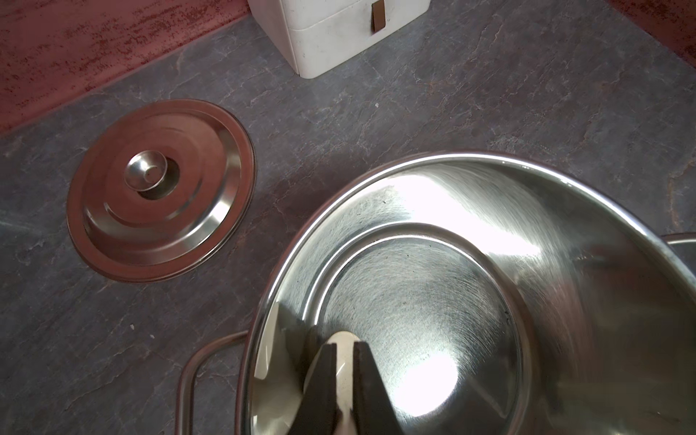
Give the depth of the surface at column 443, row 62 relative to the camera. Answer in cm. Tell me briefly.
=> Roughly 39.9cm.
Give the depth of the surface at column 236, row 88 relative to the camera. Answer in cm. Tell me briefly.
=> Roughly 39.5cm.
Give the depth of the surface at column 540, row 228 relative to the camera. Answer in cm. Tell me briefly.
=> Roughly 20.2cm.
